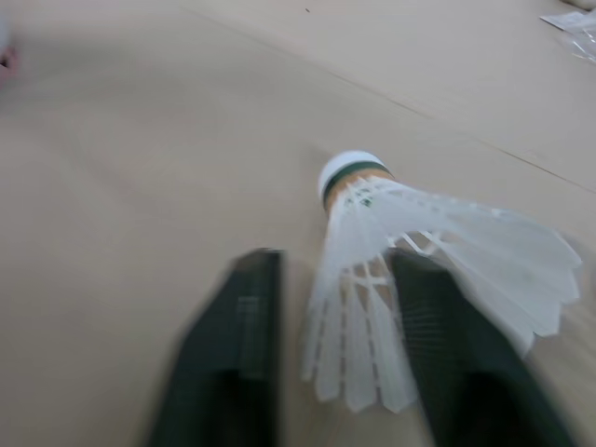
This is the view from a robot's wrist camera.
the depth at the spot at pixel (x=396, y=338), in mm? 91 millimetres
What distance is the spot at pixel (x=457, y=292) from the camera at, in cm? 7.1 centimetres
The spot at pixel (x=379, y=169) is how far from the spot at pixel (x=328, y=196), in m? 0.021 metres
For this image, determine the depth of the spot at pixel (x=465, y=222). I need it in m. 0.131 metres
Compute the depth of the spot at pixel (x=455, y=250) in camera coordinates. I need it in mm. 120 millimetres
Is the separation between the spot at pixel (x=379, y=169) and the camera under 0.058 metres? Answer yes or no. no
